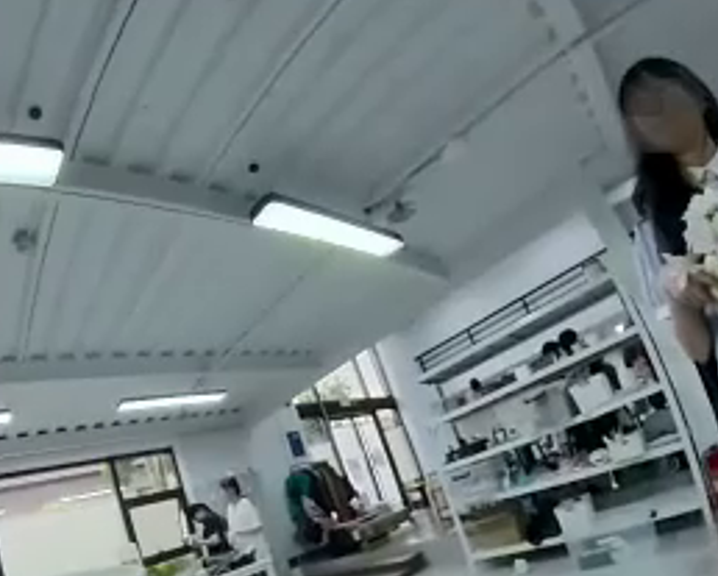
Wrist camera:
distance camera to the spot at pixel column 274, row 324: 4.05 meters
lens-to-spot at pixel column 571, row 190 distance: 3.69 meters
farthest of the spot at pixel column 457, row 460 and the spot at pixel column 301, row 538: the spot at pixel column 301, row 538
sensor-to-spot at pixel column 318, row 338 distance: 4.67 meters
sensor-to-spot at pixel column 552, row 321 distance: 3.45 meters
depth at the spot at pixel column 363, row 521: 4.38 meters
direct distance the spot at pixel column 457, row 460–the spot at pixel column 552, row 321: 1.44 meters
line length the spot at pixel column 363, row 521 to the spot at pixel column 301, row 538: 0.81 meters
